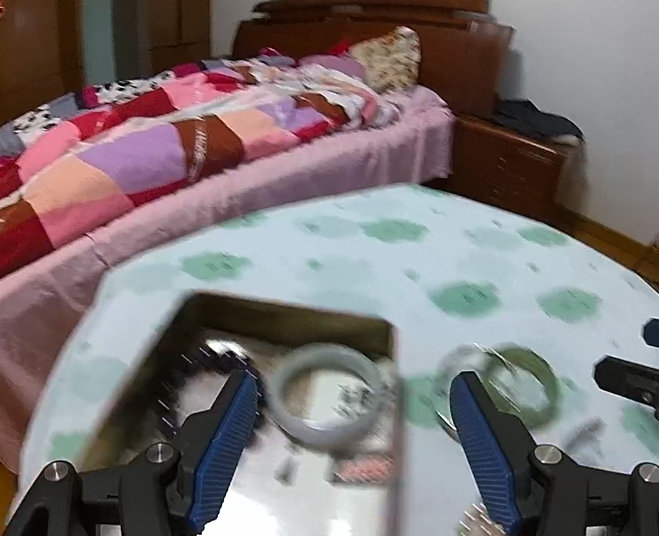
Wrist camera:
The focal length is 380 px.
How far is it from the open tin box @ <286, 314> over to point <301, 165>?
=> 84.7 cm
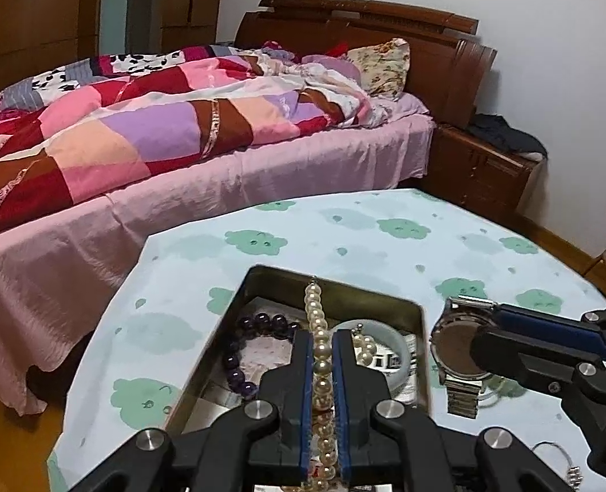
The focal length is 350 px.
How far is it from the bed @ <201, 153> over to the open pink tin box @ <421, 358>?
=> 80.5 cm
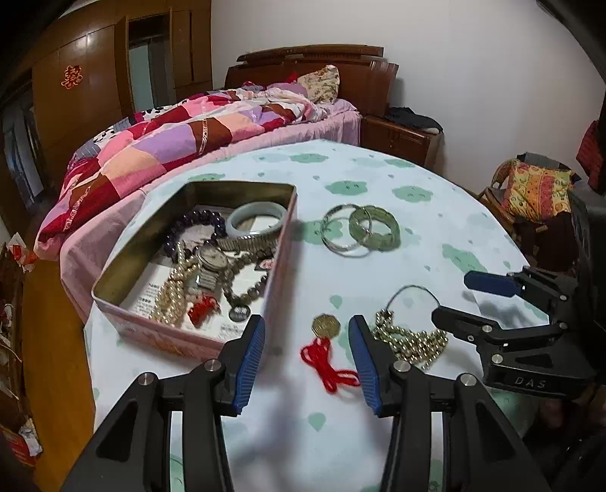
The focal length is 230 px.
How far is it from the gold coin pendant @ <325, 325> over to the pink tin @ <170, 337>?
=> 11.8 cm
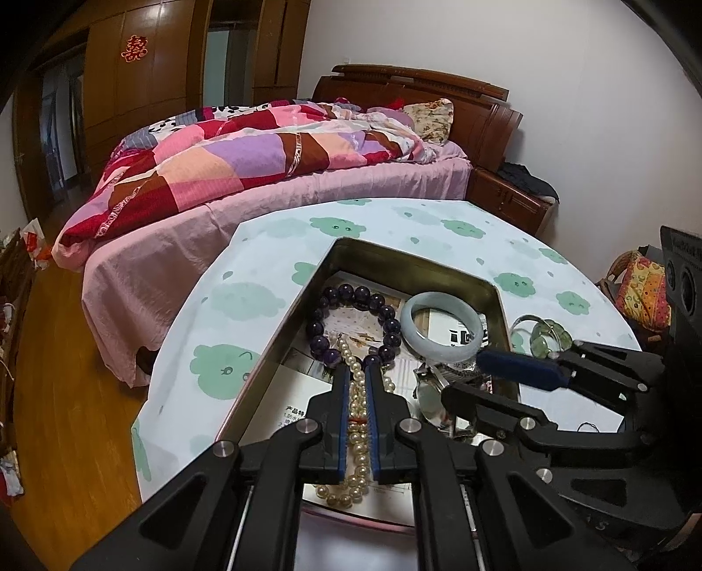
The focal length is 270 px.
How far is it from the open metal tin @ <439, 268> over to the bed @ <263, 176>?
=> 70.7 cm
